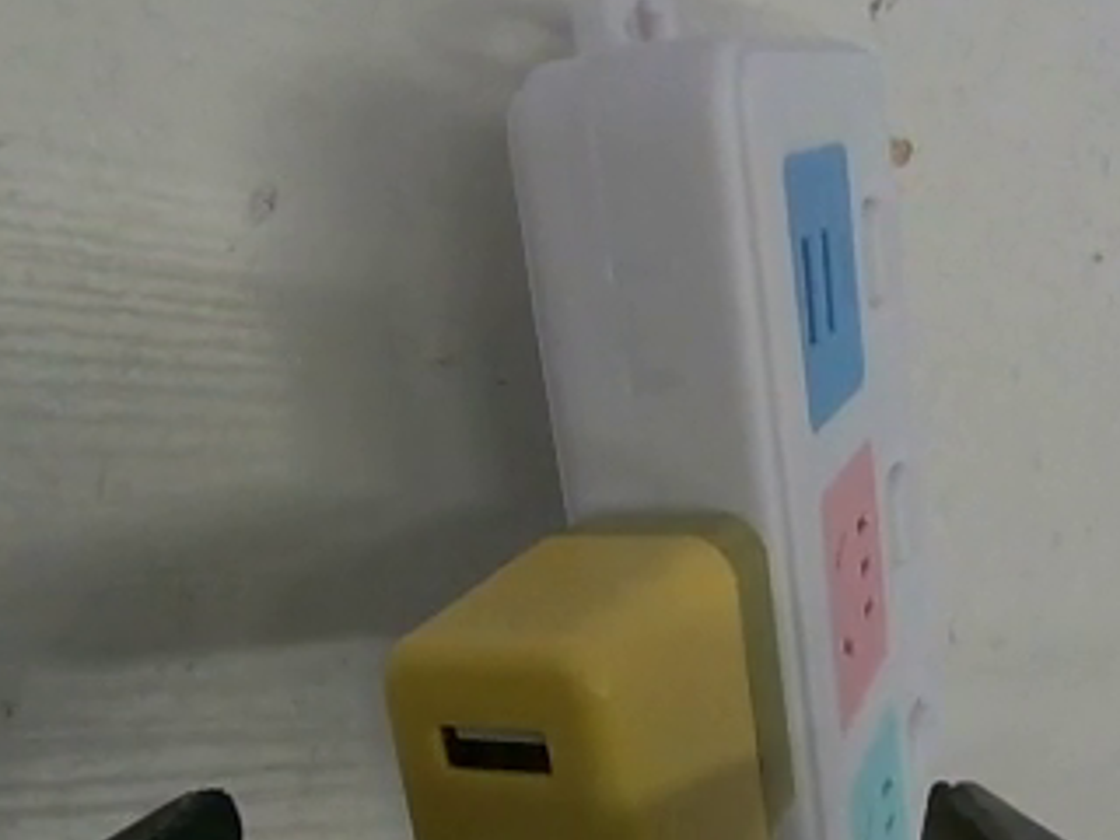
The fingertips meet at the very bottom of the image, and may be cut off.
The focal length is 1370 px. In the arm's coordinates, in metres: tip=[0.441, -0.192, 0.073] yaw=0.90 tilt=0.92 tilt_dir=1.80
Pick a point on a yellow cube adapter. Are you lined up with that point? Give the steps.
Yellow cube adapter: at (586, 715)
Going straight down, the gripper lands at: (584, 803)
Error right in the picture ≈ -0.014 m
Error up in the picture ≈ 0.016 m
Picture right, in the arm's axes = (cos(yaw), sin(yaw)) = (cos(0.90), sin(0.90)) = (0.622, 0.783)
Picture up, in the arm's axes = (-sin(yaw), cos(yaw)) = (-0.783, 0.622)
Move = error right × picture right + error up × picture up = -0.014 × (0.622, 0.783) + 0.016 × (-0.783, 0.622) = (-0.021, -0.001) m
New position = tip + move = (0.441, -0.192) + (-0.021, -0.001) = (0.420, -0.193) m
Length of the move = √((-0.021)² + (-0.001)²) = 0.021 m
Lined up (within 0.02 m)? 0.021 ≥ 0.02, so no
